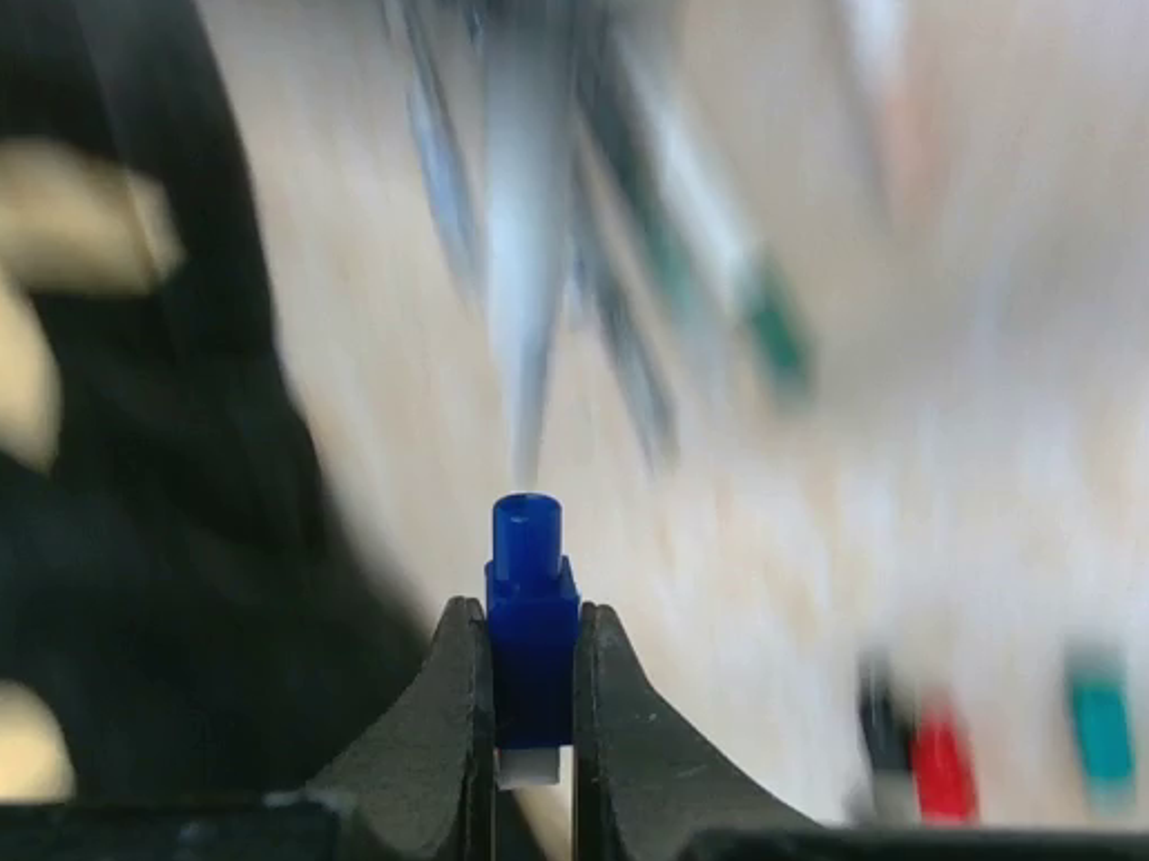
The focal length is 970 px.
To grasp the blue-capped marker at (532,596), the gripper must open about 0.4in.
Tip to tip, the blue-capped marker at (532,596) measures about 1.5in.
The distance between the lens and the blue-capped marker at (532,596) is 4.9in.
